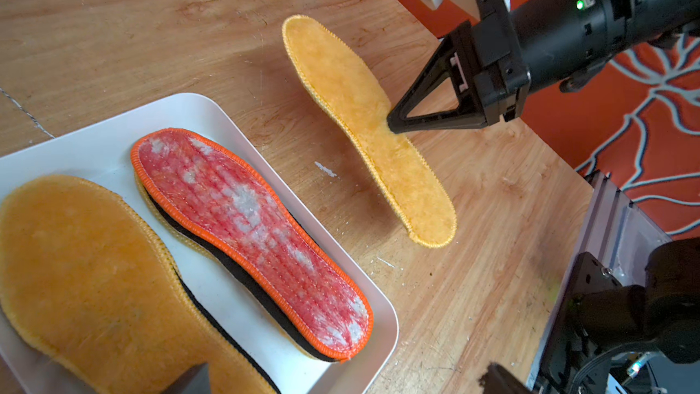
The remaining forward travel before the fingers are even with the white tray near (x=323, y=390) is 2.9 in.
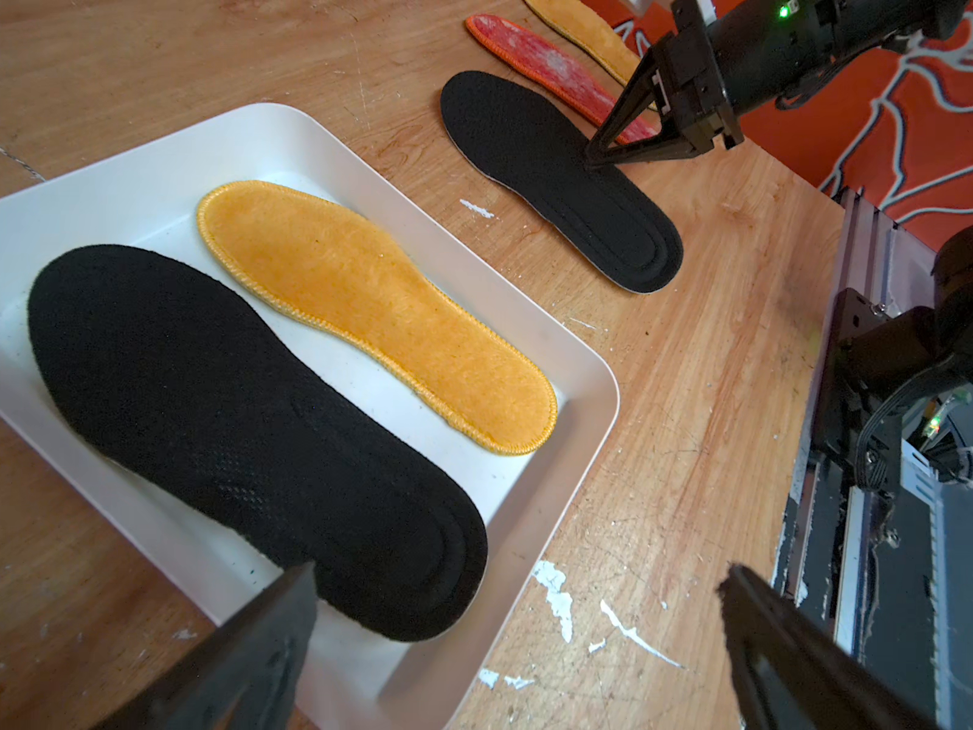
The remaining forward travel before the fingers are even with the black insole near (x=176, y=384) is 3.6 in.
